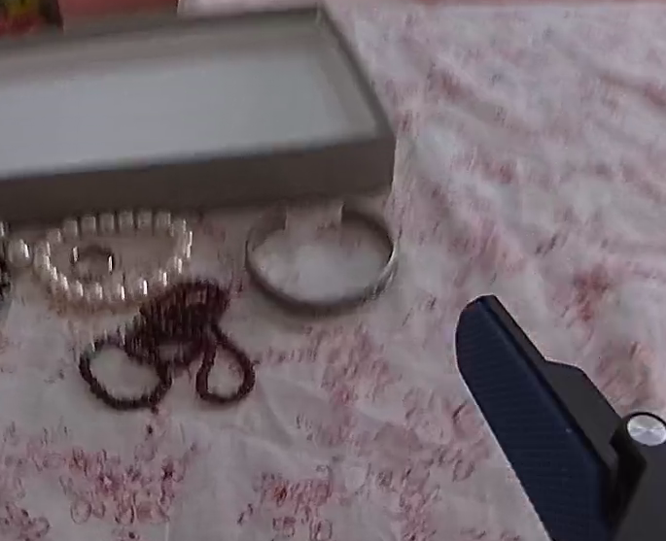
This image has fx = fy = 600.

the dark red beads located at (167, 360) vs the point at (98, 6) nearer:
dark red beads located at (167, 360)
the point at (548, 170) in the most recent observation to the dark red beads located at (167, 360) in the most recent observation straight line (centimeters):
21.3
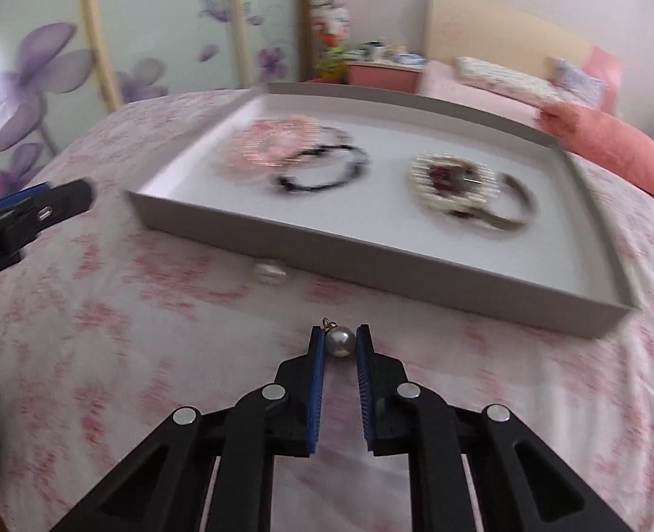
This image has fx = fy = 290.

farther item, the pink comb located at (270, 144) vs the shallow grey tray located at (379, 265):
pink comb
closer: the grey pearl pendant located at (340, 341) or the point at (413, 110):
grey pearl pendant located at (340, 341)
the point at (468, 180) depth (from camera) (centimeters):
17.4
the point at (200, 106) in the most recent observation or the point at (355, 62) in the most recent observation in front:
point at (200, 106) in the most recent observation
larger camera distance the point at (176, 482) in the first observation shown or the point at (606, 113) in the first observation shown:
point at (606, 113) in the first observation shown
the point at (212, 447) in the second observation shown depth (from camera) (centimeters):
6.4
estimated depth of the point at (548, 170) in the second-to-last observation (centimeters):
30.4
